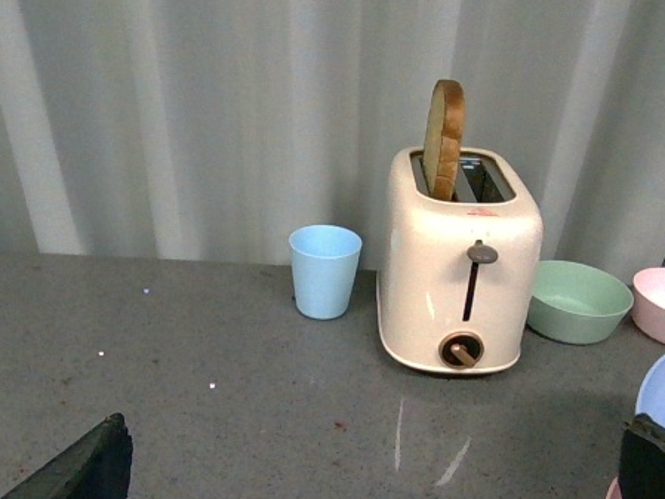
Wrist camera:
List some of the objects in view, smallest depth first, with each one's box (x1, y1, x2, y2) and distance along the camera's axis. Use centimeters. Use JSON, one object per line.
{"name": "cream toaster", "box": [376, 148, 542, 375], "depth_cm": 50.1}
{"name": "bread slice", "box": [424, 80, 465, 201], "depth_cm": 52.5}
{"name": "blue cup", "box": [289, 225, 361, 320], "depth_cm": 60.2}
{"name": "green bowl", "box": [527, 261, 634, 345], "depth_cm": 69.7}

